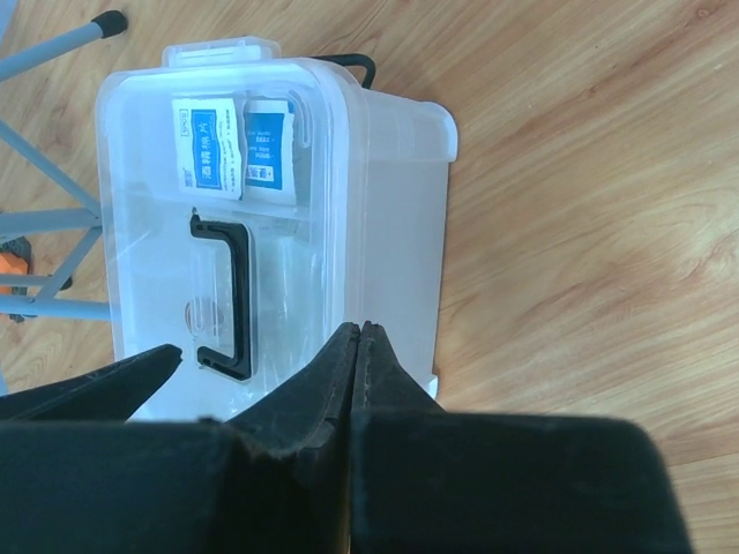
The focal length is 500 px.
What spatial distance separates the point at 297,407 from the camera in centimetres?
8.3

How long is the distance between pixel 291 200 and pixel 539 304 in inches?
6.14

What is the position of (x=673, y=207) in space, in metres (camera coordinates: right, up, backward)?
(0.151, 0.035, -0.242)

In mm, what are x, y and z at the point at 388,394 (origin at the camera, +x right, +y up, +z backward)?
(3, -21, -89)

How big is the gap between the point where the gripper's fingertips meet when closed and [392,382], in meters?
0.054

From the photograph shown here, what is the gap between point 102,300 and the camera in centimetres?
56.7

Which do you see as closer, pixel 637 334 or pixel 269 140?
pixel 269 140

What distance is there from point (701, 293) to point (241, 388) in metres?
0.240

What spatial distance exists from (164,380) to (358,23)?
0.816 ft

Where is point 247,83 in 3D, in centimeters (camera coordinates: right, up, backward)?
(-5.6, 8.9, -22.6)

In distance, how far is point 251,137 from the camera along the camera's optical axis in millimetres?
242

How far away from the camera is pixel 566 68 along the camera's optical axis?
10.15 inches

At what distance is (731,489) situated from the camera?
9.87 inches

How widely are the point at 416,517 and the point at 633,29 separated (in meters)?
0.279

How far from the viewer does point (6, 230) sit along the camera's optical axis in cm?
39.9

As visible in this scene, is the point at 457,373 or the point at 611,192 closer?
the point at 611,192

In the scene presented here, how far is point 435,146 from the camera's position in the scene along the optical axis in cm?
28.2

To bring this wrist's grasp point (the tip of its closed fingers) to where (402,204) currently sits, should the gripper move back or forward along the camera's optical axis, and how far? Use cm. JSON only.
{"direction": "forward", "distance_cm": 10.9}

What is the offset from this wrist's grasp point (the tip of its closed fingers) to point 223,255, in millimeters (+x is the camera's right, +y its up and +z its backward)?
(-69, 28, -99)

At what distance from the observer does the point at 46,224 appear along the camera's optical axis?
0.429 meters

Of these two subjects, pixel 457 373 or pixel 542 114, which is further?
pixel 457 373

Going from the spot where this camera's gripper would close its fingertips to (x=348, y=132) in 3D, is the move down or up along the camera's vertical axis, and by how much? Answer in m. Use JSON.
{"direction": "up", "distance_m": 0.077}

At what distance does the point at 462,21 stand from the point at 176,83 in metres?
0.163

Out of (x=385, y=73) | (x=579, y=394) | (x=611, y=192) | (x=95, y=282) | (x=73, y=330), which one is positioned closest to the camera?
(x=611, y=192)

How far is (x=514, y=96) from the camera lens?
275 mm

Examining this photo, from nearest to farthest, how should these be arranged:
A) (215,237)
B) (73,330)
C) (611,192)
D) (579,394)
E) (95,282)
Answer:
(215,237)
(611,192)
(579,394)
(95,282)
(73,330)

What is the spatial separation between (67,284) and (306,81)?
52.5 cm
